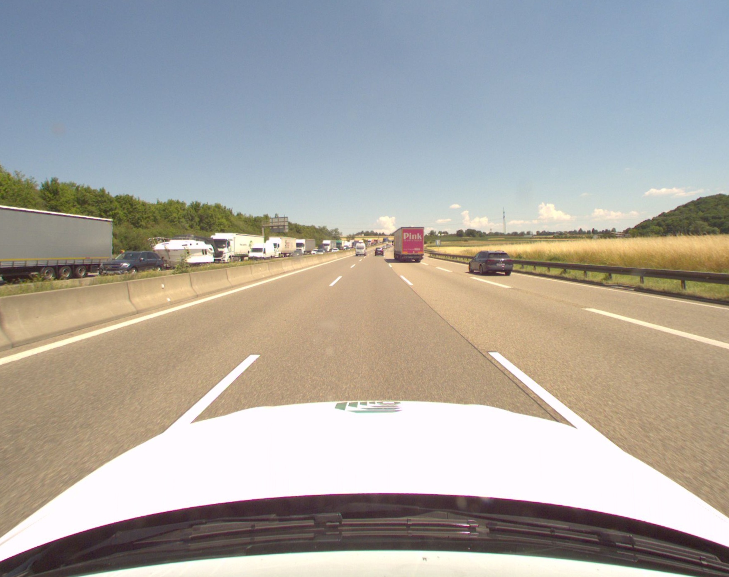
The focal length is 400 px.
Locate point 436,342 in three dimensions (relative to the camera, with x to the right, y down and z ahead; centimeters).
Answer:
(120, 86, 680)

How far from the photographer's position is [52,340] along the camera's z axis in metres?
7.13

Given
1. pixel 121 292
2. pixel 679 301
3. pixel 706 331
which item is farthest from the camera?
pixel 679 301

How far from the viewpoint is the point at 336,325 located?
827cm

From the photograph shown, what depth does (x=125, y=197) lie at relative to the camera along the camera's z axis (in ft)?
221

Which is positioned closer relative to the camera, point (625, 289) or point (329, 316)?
point (329, 316)

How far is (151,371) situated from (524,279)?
60.3ft

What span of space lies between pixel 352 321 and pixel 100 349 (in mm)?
4544

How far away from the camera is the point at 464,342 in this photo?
675 cm

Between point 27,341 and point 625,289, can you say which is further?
point 625,289

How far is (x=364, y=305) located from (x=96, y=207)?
65930mm

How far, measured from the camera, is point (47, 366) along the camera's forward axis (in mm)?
5598

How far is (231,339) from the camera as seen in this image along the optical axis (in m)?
7.19

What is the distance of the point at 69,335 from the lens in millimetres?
7631

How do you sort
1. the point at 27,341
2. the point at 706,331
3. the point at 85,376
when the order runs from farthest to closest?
the point at 706,331, the point at 27,341, the point at 85,376

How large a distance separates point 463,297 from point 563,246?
58.6 feet

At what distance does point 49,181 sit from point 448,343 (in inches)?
2684

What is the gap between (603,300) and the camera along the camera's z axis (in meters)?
11.9

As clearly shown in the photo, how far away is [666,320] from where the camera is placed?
8.61 metres

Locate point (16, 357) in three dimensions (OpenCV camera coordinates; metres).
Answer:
(-5.15, 0.99, 6.07)

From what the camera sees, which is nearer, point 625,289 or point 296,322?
point 296,322

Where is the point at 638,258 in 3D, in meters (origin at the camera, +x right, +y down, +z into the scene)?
(13.48, -1.50, 19.84)

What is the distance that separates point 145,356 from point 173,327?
7.60 feet
